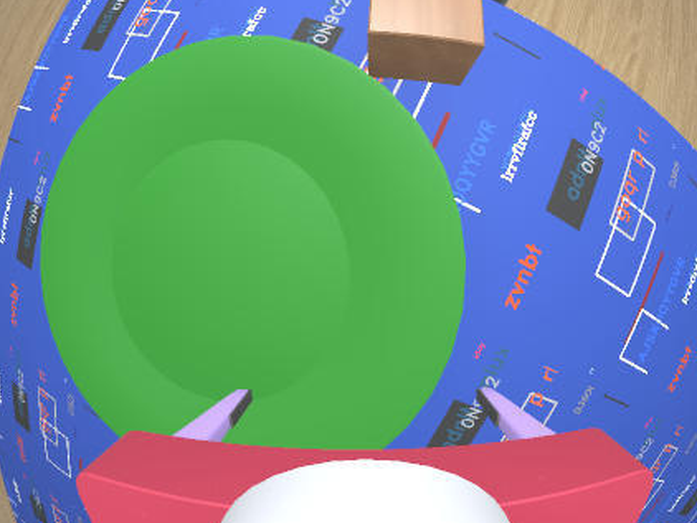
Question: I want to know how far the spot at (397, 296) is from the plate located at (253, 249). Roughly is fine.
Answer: About 7cm.

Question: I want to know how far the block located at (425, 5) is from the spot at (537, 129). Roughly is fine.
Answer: About 9cm.

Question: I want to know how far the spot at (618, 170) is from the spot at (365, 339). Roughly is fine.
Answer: About 17cm.

